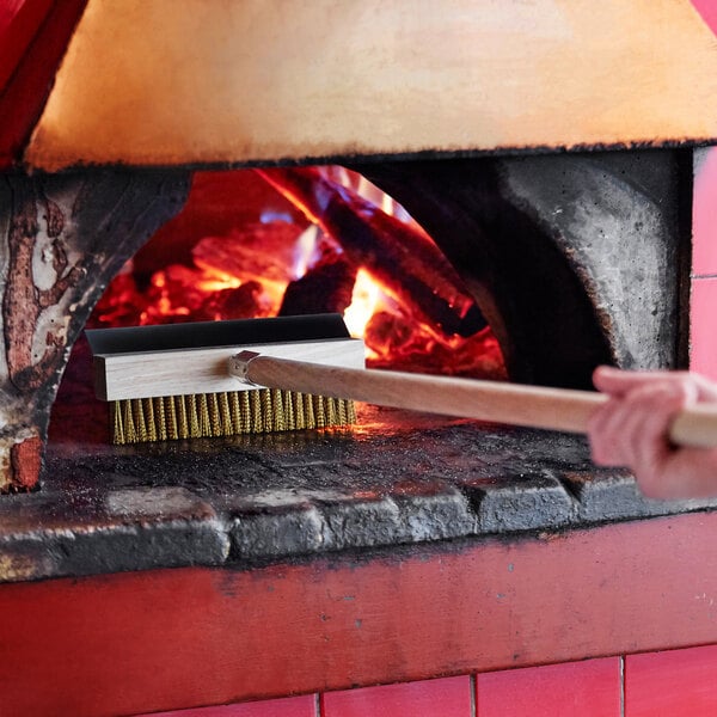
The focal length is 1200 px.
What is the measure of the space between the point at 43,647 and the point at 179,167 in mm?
559

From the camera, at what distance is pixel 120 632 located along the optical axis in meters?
1.33

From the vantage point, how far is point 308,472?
1.54 meters

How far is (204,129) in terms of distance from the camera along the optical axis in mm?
1376

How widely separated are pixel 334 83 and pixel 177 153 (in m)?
0.20

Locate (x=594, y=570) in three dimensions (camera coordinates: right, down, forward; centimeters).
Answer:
(29, 26, 147)

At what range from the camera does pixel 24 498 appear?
4.70ft

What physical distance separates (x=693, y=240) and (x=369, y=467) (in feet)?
1.79

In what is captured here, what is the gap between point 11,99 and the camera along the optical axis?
141 centimetres

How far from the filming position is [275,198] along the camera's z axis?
7.87ft

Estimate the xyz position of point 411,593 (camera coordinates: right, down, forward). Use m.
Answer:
(0.06, 0.28, 1.41)

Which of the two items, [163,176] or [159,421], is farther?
[159,421]

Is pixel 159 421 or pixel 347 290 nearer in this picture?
pixel 159 421

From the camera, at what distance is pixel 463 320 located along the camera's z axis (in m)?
2.20

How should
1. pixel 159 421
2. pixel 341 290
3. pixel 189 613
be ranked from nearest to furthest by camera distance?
pixel 189 613, pixel 159 421, pixel 341 290

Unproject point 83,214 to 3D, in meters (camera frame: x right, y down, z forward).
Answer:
(-0.33, -0.17, 1.43)

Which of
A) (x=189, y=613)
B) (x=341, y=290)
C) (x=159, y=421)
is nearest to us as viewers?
(x=189, y=613)

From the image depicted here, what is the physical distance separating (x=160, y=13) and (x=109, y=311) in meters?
0.97

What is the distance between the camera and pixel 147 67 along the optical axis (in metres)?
1.35

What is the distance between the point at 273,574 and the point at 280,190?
110 centimetres

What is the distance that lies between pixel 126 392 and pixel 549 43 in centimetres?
73

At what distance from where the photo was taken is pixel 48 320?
144 cm

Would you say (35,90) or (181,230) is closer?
(35,90)
